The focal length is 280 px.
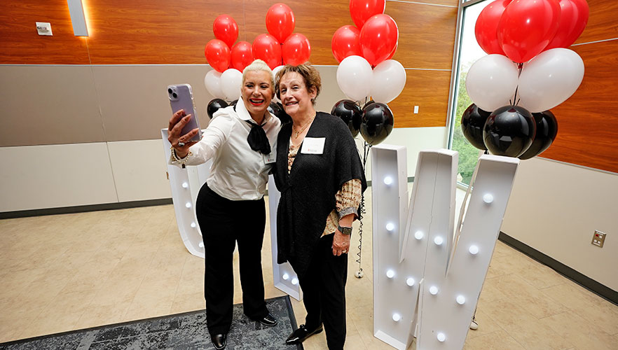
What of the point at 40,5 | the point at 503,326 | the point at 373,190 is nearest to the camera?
the point at 373,190

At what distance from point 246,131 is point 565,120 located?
8.85ft

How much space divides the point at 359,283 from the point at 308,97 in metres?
1.65

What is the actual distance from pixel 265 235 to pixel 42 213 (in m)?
3.07

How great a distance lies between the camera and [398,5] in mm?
4020

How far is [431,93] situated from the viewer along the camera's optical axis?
4.46 meters

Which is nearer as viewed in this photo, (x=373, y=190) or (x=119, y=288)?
(x=373, y=190)

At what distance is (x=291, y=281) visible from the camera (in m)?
2.12

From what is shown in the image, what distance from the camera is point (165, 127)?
368 cm

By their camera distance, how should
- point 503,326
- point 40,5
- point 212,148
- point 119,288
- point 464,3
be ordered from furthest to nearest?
1. point 464,3
2. point 40,5
3. point 119,288
4. point 503,326
5. point 212,148

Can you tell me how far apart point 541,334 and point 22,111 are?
5.47 m

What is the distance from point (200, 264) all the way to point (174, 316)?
2.19ft

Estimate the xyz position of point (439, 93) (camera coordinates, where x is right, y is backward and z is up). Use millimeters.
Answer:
(2119, -4500, 1324)

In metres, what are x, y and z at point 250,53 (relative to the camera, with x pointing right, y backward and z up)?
(-0.57, -2.71, 1.19)

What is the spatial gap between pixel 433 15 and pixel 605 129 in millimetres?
2936

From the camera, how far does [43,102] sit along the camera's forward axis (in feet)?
11.1

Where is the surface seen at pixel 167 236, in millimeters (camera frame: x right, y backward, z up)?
(-1564, -3074, -687)

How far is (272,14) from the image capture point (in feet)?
8.38

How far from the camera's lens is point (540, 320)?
1875 mm

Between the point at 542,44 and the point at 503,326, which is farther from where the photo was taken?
the point at 503,326

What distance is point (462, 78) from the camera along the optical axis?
4.37 m

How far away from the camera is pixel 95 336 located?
5.86ft

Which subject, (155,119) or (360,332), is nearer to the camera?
(360,332)
